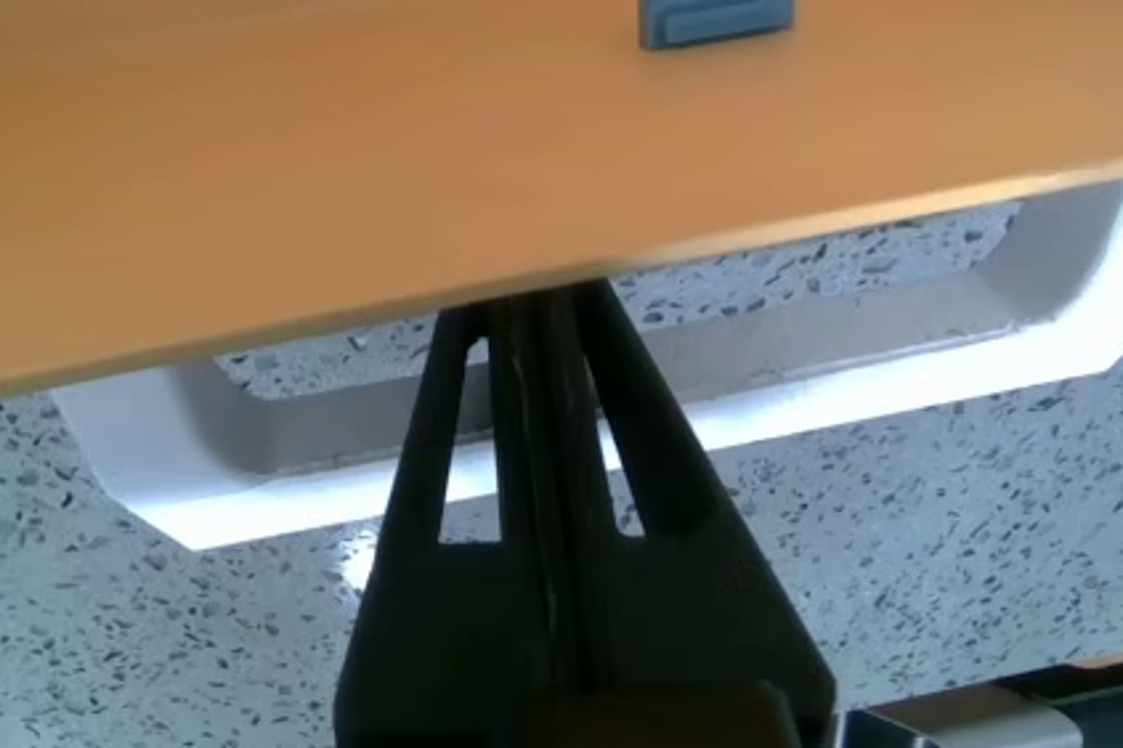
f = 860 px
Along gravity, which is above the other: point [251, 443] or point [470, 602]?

Point [470, 602]

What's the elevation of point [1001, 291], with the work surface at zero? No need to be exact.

0.03 metres

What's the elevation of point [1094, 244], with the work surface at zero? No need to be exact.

0.04 metres

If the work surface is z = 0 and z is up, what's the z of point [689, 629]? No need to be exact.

0.08 metres

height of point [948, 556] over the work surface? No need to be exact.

0.00 metres

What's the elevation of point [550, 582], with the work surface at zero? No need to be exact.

0.07 metres

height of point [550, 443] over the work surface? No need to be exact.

0.06 metres

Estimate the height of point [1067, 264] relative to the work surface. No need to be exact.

0.04 metres

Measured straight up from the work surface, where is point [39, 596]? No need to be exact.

0.00 metres

